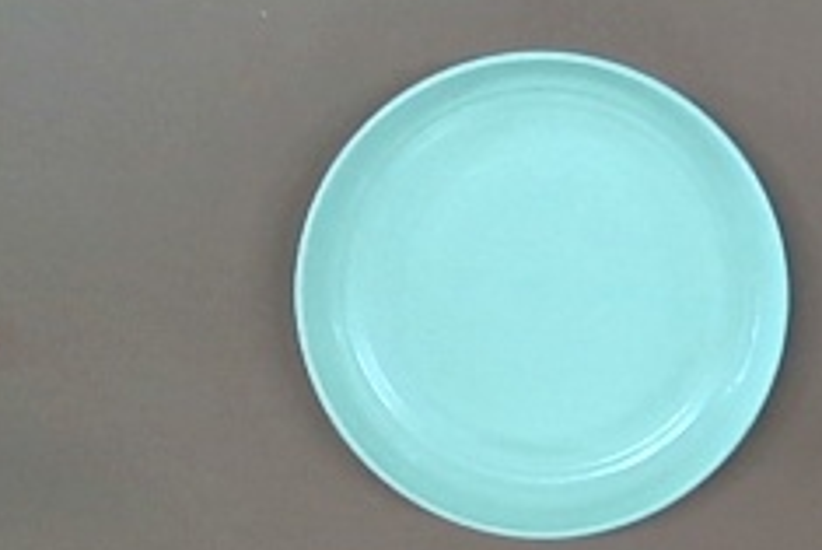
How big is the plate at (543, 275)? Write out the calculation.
Real size: about 19.9 cm
Edges: (295, 296), (788, 296)
Apparent size = 788 - 295 = 493 px
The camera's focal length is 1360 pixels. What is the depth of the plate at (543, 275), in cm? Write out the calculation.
Depth = focal length * real size / apparent size = 1360 * 19.9 / 493 = 54.9 cm
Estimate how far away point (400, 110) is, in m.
0.533
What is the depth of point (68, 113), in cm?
56.0
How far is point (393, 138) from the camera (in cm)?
54.4
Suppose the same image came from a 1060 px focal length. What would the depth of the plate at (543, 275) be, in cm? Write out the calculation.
Depth = focal length * real size / apparent size = 1060 * 19.9 / 493 = 42.8 cm
